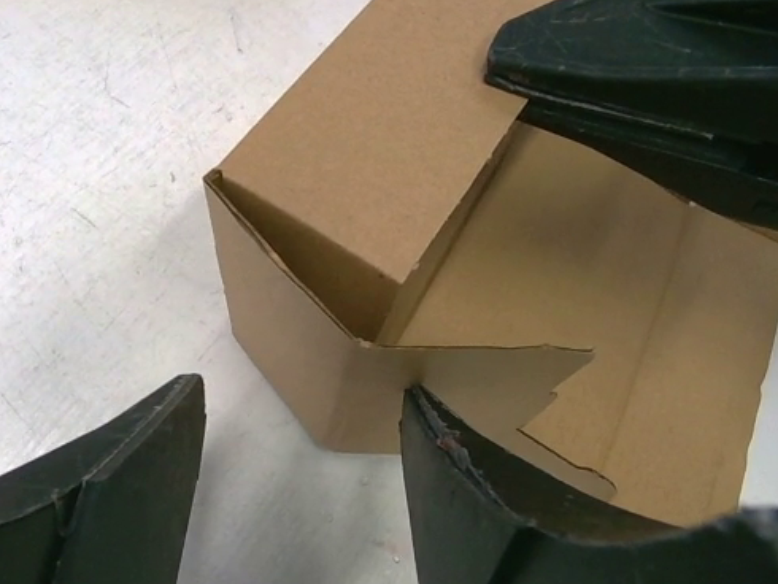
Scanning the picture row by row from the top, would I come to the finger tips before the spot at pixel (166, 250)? No.
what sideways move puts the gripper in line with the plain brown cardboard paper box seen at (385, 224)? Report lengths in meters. Best guess: 0.018 m right.
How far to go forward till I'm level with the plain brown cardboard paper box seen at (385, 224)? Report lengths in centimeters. 1.7 cm more.
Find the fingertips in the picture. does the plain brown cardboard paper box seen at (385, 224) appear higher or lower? In the picture, the plain brown cardboard paper box seen at (385, 224) appears higher than the fingertips.
